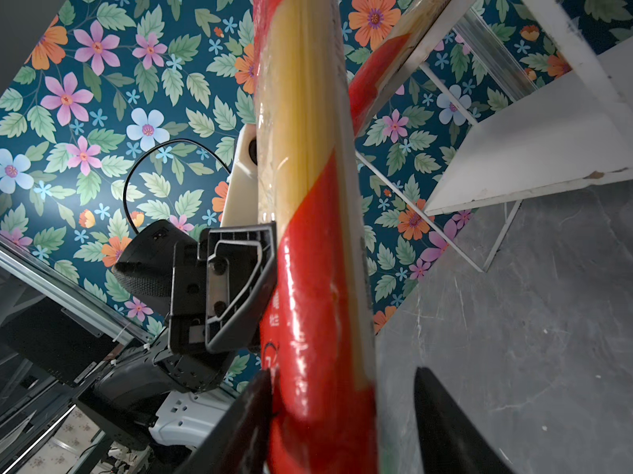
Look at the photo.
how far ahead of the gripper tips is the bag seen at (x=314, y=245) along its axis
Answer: 0.011 metres
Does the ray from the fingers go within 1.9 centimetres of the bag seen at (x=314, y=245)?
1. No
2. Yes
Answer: 1
